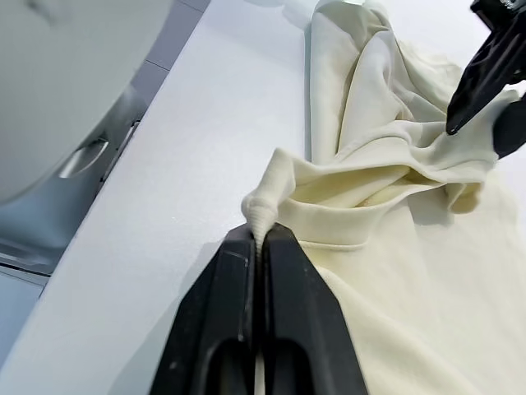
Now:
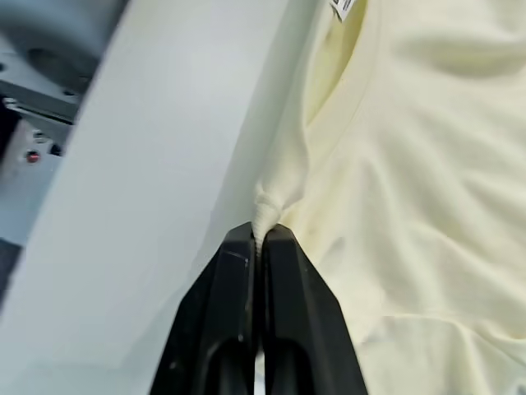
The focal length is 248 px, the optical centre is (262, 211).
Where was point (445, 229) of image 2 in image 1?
out of view
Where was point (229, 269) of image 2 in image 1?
on the gripper
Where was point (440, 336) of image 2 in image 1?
out of view
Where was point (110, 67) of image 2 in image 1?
[52, 307]
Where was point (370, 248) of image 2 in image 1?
out of view
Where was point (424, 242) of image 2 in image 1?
out of view
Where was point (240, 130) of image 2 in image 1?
hidden
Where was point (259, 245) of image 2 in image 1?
on the gripper
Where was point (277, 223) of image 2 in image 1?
on the gripper
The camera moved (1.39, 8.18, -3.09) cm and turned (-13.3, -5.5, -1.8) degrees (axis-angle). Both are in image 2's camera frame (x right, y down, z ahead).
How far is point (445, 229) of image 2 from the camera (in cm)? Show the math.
Same point in image 1: out of view, so can't triangulate
Estimated depth: about 13.8 cm
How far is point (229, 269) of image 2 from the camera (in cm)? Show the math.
Same point in image 1: it moves with the camera, so can't triangulate
Estimated depth: about 6.6 cm
